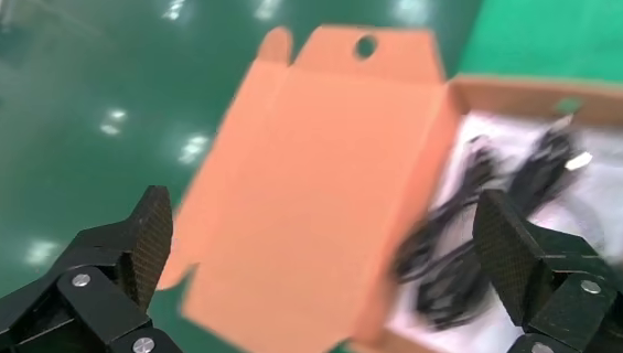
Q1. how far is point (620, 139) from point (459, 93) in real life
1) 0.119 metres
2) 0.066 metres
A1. 1) 0.119 metres

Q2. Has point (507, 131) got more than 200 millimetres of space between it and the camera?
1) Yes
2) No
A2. 1) Yes

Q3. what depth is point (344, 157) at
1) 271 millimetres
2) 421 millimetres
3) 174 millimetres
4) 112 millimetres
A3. 2) 421 millimetres

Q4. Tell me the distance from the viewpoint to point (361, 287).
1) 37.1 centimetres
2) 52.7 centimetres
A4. 1) 37.1 centimetres

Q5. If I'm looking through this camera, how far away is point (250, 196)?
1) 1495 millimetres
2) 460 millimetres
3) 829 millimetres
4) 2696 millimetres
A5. 2) 460 millimetres

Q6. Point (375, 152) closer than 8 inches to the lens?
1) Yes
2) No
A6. 2) No

